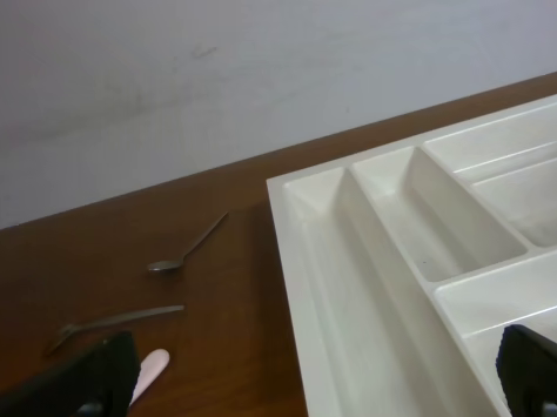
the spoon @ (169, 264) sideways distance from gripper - Left by 16.8 cm
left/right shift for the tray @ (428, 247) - Right by 10.1 cm
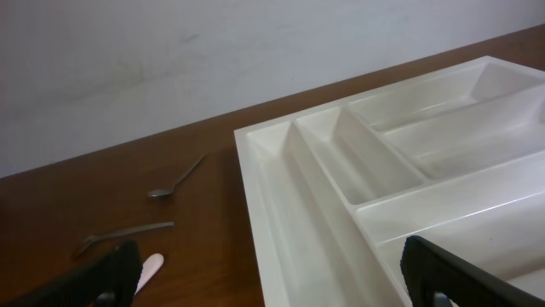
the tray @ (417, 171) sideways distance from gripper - Right by 14.4 cm
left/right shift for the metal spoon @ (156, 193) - Left by 18.1 cm
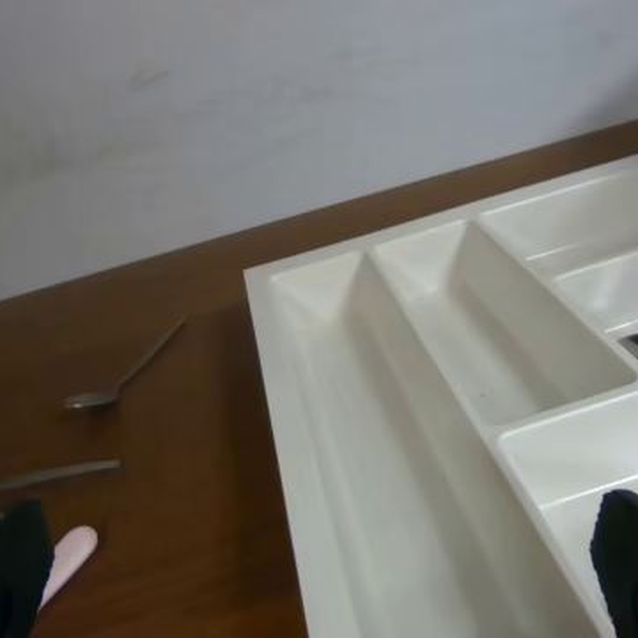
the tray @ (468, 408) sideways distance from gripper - Right by 6.6 cm
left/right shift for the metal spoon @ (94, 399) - Left by 17.0 cm
